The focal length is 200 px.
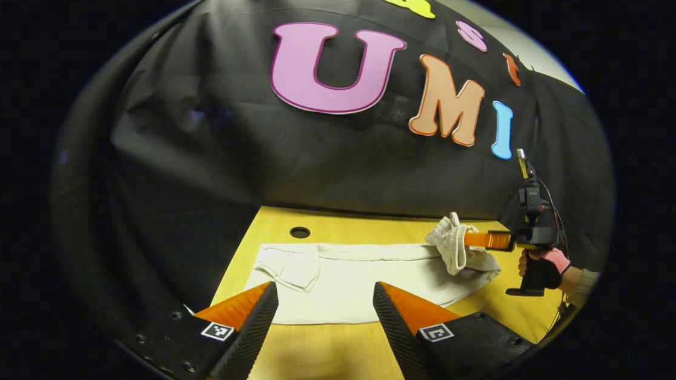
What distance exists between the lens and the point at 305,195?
0.545 metres

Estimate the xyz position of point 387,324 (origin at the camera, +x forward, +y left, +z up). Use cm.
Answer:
(9.5, -3.4, -10.0)

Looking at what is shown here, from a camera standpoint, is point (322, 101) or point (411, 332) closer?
point (411, 332)

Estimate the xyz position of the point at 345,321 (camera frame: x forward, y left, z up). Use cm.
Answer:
(24.3, -1.4, -23.8)

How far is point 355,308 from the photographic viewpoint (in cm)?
26.3

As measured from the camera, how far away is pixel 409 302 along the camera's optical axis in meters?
0.103

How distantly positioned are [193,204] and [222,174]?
5.02 inches

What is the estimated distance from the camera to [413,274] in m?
0.362

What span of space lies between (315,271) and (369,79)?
1.630ft

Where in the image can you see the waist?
[453, 244]

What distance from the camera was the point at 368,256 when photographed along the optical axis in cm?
40.8

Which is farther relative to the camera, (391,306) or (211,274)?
(211,274)

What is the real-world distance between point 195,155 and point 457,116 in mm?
761

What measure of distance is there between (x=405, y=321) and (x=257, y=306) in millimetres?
93

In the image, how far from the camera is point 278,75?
0.359m

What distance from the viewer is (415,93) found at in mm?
434

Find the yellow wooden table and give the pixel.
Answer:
(318, 369)

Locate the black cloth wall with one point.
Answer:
(306,163)

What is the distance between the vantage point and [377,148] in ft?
1.648
